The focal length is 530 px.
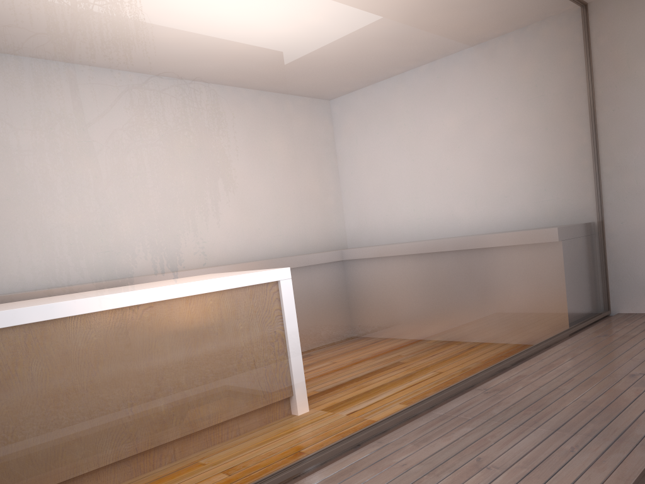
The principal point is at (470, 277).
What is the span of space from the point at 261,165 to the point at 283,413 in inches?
35.8

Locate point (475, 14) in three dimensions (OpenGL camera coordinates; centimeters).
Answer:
(-1, 147, -297)

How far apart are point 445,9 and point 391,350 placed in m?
1.77

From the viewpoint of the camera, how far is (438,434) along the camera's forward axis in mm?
2205

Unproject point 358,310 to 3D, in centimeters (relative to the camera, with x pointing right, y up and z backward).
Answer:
(-48, -14, -225)

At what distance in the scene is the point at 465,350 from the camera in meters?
2.83

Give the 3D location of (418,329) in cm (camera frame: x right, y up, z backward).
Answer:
(-25, -25, -254)

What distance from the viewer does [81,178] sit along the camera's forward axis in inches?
58.0

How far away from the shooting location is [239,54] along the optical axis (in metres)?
1.85

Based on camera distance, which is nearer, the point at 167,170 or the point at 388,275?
the point at 167,170

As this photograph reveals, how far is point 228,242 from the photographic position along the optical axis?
5.92 feet

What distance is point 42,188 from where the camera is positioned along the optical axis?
1405mm

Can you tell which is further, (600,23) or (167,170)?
(600,23)

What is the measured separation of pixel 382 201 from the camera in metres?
2.37

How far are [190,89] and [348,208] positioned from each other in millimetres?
717

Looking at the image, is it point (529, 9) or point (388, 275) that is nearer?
point (388, 275)

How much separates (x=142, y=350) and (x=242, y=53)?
1.06 metres

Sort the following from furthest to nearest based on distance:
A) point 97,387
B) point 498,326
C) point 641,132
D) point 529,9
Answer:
point 641,132, point 529,9, point 498,326, point 97,387

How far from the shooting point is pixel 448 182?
2750 millimetres

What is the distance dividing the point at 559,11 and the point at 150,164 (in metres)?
3.09

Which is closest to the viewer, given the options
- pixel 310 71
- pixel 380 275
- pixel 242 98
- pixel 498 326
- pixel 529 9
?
pixel 242 98

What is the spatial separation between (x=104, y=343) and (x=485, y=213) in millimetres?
1942

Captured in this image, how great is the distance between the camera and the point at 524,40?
3383 millimetres
